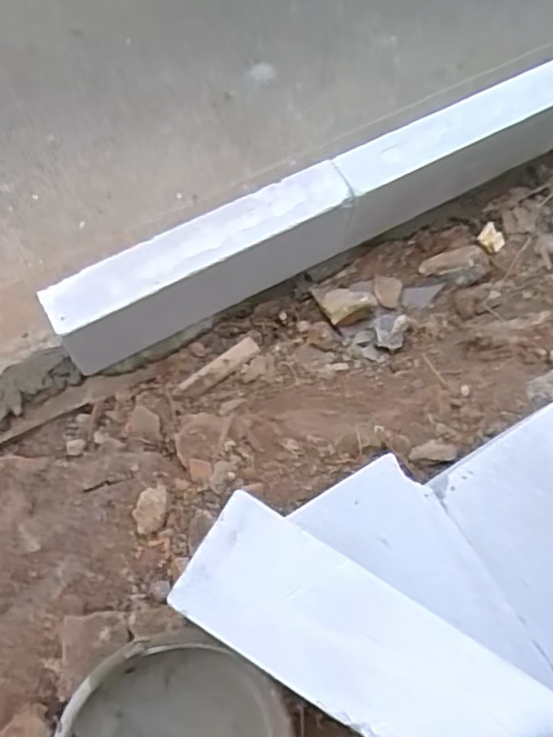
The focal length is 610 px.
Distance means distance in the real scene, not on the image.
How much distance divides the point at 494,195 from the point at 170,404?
0.84 meters

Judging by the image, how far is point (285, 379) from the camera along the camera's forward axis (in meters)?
1.16

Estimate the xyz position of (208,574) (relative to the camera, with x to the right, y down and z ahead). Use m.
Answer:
(-0.050, 0.151, 0.446)

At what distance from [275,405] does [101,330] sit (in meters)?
0.34

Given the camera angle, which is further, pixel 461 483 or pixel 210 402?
pixel 210 402

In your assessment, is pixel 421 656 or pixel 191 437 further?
pixel 191 437

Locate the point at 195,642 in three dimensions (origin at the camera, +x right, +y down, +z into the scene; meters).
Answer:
(-0.089, 0.304, 0.672)

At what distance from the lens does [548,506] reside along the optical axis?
26.55 inches

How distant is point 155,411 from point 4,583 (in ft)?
1.24

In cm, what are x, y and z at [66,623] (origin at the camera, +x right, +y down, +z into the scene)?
(-28.3, 34.4, 81.7)

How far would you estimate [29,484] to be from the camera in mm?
941

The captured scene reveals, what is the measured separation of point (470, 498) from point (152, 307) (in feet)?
2.03

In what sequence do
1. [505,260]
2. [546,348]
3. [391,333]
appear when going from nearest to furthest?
[546,348] → [391,333] → [505,260]

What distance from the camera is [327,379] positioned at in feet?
3.77

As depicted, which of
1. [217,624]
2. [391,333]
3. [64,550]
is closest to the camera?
[217,624]

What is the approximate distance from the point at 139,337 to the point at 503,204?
0.85 meters

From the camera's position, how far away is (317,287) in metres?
1.27

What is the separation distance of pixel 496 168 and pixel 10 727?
133.2 centimetres

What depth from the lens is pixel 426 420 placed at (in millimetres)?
960

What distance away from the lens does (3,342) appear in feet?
6.36

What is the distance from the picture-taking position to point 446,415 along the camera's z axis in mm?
956

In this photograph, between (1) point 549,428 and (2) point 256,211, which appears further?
(2) point 256,211

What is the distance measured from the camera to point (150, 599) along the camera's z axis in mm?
845
